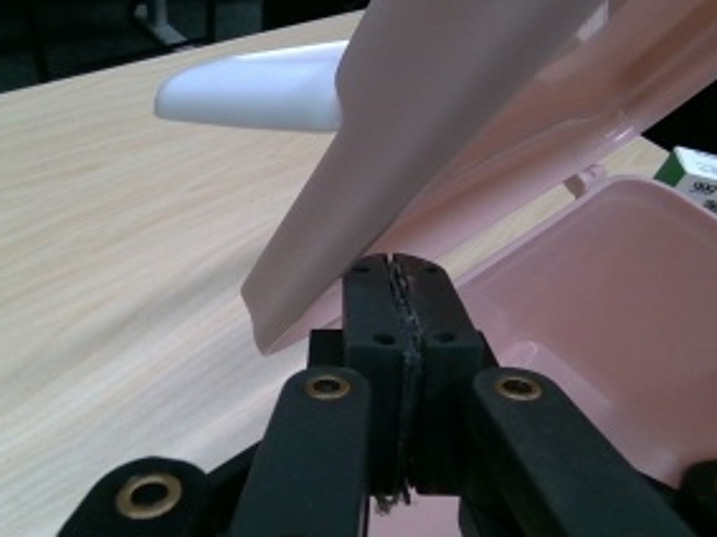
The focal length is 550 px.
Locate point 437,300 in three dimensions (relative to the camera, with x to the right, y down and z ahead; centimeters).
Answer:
(1.3, 0.5, 9.5)

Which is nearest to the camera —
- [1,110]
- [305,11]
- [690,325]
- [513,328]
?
[690,325]

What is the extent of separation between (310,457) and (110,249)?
0.31 metres

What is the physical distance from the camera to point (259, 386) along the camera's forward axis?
0.29m

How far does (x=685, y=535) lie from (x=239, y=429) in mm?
243

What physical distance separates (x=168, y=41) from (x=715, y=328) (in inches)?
72.12

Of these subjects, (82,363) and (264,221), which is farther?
(264,221)

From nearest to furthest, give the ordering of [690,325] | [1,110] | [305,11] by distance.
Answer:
1. [690,325]
2. [1,110]
3. [305,11]

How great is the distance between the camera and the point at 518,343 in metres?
0.34

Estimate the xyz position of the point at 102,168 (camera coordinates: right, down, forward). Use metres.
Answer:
(-0.178, -0.070, 0.377)

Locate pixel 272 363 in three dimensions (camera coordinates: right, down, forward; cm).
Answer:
(-4.7, 5.2, 29.8)

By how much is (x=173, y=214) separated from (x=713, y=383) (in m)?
0.32

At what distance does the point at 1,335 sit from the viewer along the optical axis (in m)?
0.28

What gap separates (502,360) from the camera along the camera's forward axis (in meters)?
0.33

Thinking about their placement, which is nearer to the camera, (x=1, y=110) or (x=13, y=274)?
(x=13, y=274)

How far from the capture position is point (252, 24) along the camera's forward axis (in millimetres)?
1918

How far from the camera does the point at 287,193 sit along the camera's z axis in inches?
15.59

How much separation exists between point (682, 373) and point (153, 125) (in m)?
0.39

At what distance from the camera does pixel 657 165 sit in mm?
524

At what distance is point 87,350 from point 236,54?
34.0 centimetres

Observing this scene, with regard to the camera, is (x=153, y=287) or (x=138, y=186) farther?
(x=138, y=186)

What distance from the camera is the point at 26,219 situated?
0.33 m

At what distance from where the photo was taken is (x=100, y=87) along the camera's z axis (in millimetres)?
441
